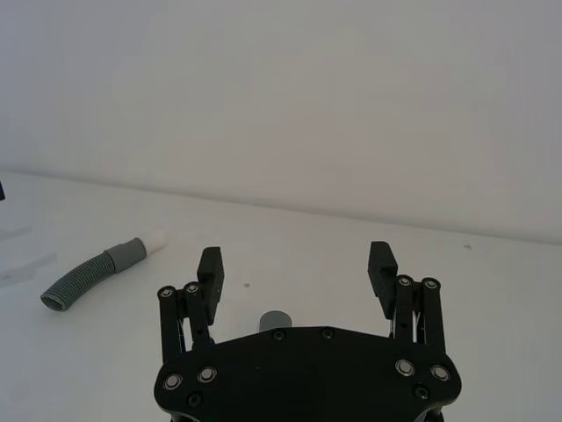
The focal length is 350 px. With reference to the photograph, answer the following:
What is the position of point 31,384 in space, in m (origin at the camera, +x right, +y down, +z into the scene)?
(-0.192, 0.133, 0.261)

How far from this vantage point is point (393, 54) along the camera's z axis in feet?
1.184

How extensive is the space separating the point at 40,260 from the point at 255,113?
0.299 meters

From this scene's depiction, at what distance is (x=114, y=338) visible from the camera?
298 mm

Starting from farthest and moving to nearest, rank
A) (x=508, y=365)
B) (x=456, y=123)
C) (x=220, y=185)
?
(x=220, y=185) > (x=456, y=123) > (x=508, y=365)

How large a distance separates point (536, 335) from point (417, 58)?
0.962 ft

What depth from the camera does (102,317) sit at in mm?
315

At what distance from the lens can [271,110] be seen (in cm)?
42.7

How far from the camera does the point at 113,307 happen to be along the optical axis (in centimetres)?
32.6

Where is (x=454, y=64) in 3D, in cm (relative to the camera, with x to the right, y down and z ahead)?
(17.7, -15.1, 35.3)

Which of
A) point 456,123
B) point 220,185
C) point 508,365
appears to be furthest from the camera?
point 220,185

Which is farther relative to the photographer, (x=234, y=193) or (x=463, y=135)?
(x=234, y=193)

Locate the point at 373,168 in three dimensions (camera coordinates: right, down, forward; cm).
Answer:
(11.5, -5.3, 43.5)

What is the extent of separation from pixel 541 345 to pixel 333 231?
0.771ft

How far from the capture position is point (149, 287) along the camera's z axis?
350 mm

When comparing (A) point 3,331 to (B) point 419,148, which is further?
(B) point 419,148

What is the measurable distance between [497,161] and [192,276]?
1.204ft

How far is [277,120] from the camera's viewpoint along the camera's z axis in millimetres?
432

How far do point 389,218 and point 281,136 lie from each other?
0.182 m

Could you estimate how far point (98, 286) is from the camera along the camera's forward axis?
34.9 cm

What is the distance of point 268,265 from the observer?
383 millimetres

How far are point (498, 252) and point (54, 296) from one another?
18.96 inches

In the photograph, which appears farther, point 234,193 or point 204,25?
point 234,193
